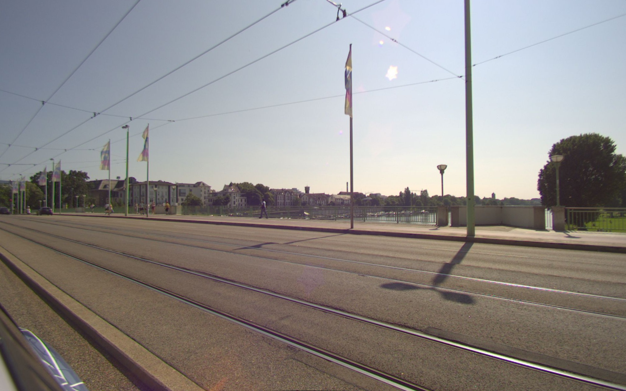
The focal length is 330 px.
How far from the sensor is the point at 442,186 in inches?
742

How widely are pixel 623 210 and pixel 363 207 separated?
12.9 m

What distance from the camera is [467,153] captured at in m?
13.8

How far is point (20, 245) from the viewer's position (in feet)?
35.6

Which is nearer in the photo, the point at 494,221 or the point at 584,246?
the point at 584,246

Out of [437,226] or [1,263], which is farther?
[437,226]

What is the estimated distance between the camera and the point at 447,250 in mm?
10235

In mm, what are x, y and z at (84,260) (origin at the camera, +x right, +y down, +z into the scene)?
(-5485, 1579, 7970)

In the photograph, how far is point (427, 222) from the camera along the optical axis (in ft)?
64.0

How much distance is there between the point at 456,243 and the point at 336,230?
6.51m

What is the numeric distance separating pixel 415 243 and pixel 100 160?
145ft

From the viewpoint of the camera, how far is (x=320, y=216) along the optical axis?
82.0ft

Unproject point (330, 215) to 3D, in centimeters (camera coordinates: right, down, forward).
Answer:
(169, 151, 2434)

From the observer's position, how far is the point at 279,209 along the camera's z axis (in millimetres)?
28154

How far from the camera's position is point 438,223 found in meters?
18.8

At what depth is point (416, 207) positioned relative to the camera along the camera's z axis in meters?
19.9

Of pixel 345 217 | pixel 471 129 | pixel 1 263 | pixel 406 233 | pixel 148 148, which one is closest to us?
pixel 1 263

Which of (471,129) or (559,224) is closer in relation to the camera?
(471,129)

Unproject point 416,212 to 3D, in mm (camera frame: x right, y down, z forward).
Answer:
(6672, 1077, 20009)

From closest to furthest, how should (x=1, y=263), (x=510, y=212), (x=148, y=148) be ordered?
1. (x=1, y=263)
2. (x=510, y=212)
3. (x=148, y=148)

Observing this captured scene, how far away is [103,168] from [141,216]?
9026mm

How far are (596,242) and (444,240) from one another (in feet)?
15.7

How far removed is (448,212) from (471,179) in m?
5.63
